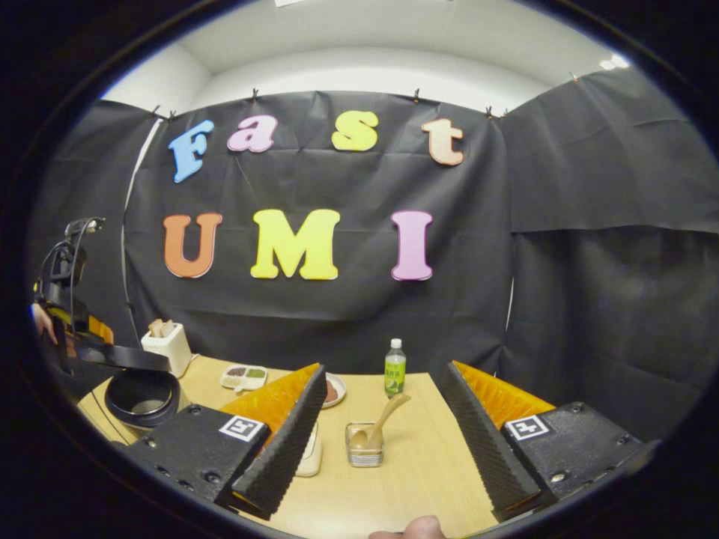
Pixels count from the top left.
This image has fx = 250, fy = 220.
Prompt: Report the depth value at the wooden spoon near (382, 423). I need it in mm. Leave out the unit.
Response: 384

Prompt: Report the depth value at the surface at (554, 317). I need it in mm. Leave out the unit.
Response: 662

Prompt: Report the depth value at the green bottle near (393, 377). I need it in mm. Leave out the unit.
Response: 624

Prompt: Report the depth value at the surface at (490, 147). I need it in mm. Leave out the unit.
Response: 934

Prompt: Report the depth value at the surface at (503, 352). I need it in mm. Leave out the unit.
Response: 879

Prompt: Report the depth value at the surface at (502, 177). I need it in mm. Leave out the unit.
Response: 920

